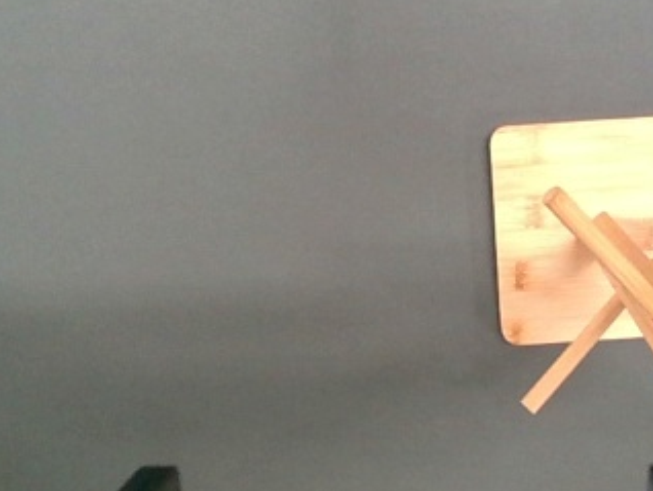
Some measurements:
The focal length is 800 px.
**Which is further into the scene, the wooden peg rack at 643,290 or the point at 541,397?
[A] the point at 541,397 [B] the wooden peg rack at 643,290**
[A]

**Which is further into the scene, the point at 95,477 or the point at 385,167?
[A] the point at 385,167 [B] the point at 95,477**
[B]

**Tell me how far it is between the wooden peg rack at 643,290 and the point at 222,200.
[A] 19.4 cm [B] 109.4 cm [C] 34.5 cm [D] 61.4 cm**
[C]

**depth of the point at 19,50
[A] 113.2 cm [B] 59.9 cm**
[B]

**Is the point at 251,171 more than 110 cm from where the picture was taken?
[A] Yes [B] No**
[B]

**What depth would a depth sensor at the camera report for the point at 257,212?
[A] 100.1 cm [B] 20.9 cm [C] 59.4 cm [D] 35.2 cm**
[C]

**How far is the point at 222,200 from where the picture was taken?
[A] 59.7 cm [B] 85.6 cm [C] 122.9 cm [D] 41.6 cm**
[A]

